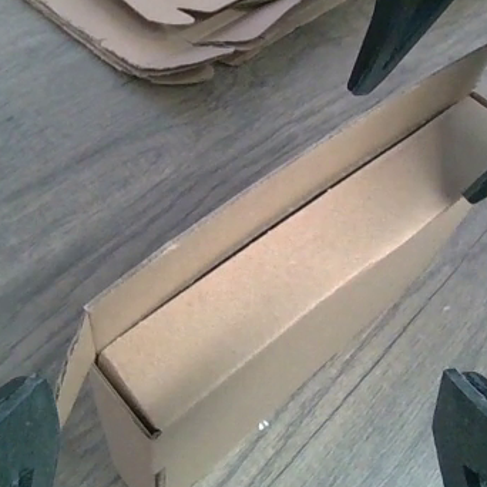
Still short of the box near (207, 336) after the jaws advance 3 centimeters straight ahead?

Yes.

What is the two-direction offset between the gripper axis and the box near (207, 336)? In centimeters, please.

1.1 centimeters to the left, 3.0 centimeters down.

